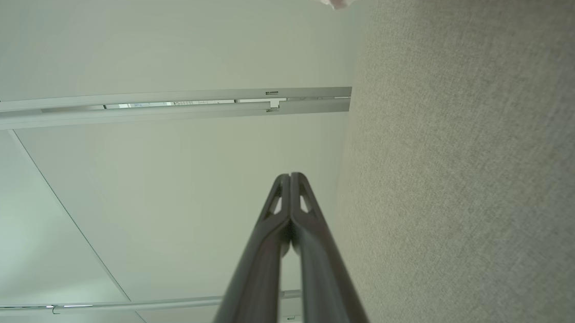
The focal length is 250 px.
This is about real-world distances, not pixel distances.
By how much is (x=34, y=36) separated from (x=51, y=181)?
1.515 feet

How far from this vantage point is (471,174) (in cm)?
15.9

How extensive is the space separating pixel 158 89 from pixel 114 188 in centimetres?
39.6

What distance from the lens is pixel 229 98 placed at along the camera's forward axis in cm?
70.1

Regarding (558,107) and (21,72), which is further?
(21,72)

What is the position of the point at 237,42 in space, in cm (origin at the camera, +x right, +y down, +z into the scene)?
(-12.3, -29.7, 62.8)

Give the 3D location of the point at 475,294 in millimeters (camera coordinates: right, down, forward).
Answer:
(120, 85, 160)

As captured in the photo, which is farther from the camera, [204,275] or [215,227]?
[204,275]

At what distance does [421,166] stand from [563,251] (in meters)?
0.107

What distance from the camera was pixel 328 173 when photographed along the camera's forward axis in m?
0.869

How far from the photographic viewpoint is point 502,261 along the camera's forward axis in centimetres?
14.1

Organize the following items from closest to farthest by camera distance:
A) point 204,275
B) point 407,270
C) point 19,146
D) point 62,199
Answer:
point 407,270
point 19,146
point 62,199
point 204,275

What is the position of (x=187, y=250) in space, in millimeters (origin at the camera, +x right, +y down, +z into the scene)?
(-404, 363, 1022)

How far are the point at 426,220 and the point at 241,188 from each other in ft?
2.365

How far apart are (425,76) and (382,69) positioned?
3.25 inches

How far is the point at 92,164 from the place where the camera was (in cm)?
76.8

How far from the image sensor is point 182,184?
0.841 meters

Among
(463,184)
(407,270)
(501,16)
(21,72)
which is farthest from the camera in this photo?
(21,72)

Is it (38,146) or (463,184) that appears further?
(38,146)

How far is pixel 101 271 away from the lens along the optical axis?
1057 millimetres

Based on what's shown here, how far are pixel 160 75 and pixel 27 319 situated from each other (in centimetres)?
158.3

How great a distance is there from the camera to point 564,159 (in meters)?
0.109

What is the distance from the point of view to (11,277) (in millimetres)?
1036
